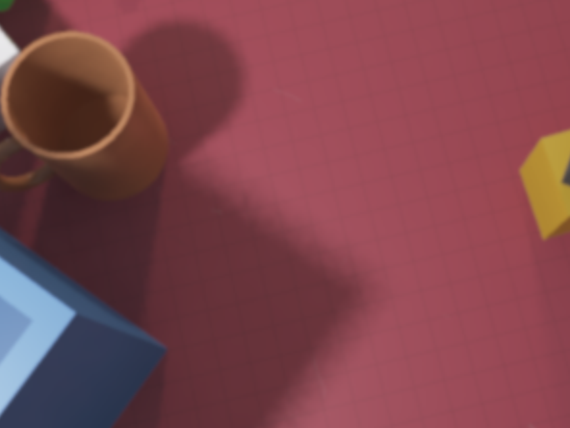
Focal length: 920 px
What distance is the spot at [297, 218] from the camera at? Roughly is fine. Write numbers in words.

Sixty-five centimetres

Let me know the depth of the spot at [351, 54]. Roughly is fine. Write numbers in words.

Sixty-eight centimetres

How far does the camera sit from the spot at [480, 176]? Roughly is fine. Write numbers in words.

Sixty-five centimetres

What's the distance from my viewpoint to the spot at [255, 2]? Roughly is fine. Write numbers in words.

Sixty-nine centimetres

Camera distance of the spot at [210, 130]? Roughly is fine. Write numbers in words.

Sixty-seven centimetres

Find the depth of the spot at [507, 103]. Roughly is fine. Write numbers in words.

Sixty-six centimetres

